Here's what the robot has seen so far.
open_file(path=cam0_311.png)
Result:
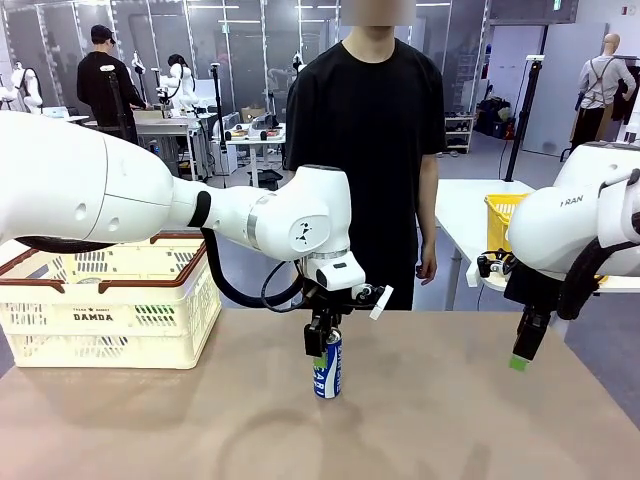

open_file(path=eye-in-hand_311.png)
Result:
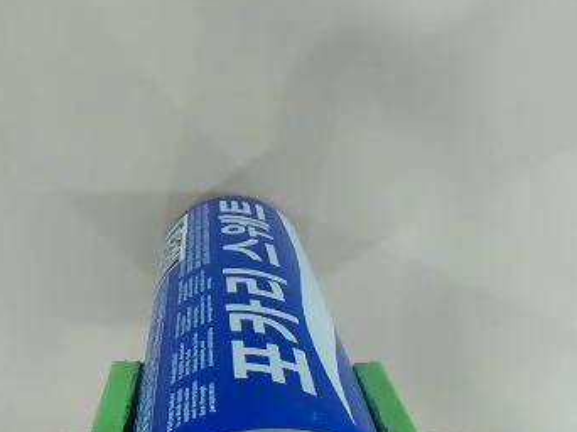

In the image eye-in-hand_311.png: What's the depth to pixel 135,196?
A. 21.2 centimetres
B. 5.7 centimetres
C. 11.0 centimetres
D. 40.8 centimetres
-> A
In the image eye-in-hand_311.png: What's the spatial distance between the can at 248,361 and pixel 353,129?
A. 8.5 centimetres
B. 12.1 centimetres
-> B
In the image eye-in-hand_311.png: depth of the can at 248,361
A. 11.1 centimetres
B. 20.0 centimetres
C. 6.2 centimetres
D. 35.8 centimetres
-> A
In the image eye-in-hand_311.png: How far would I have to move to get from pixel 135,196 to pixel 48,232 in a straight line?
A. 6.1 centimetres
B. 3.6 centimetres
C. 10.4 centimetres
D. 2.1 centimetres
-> B
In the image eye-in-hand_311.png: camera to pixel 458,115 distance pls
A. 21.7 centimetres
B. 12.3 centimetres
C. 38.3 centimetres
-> A
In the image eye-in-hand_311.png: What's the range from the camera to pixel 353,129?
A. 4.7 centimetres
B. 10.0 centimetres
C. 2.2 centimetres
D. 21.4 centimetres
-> D
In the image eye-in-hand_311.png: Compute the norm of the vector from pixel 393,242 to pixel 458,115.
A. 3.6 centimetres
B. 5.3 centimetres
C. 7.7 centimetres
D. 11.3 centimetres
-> B
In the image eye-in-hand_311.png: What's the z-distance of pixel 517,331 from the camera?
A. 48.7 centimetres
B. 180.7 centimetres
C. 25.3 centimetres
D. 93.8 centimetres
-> C
